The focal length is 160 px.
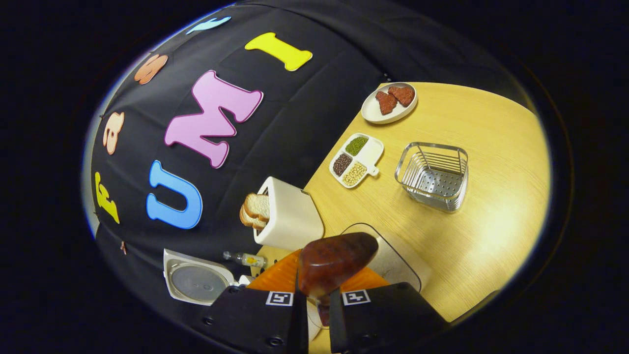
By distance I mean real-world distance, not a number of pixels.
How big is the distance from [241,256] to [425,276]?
639mm

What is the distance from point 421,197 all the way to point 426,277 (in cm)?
16.5

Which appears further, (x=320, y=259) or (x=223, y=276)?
(x=223, y=276)

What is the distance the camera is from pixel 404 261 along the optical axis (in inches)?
8.27

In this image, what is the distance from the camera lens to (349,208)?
0.397 m

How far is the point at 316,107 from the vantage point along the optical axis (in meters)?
0.596

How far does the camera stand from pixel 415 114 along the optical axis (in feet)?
1.058

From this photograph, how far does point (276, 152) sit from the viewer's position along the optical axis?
0.611 meters

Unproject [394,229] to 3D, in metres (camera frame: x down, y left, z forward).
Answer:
(0.108, -0.156, 0.268)

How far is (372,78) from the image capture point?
62.2cm

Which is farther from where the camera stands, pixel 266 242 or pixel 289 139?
pixel 289 139

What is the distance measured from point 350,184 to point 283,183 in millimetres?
210

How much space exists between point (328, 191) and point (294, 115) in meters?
0.366

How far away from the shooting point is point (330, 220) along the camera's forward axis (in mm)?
433

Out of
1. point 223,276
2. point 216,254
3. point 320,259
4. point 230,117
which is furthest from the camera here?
point 216,254

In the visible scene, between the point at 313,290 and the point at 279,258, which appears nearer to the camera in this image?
the point at 313,290

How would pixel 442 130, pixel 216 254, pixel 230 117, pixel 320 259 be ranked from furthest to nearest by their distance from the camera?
pixel 216 254 → pixel 230 117 → pixel 442 130 → pixel 320 259

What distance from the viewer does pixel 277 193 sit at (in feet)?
1.372

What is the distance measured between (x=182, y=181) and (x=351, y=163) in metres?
0.677

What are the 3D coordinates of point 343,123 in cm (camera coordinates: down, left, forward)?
(-29.5, -12.5, 66.3)

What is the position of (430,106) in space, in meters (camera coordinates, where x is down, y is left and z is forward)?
(-0.221, -0.301, 0.286)

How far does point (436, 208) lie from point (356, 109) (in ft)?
2.046

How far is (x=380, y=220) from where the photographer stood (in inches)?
12.11
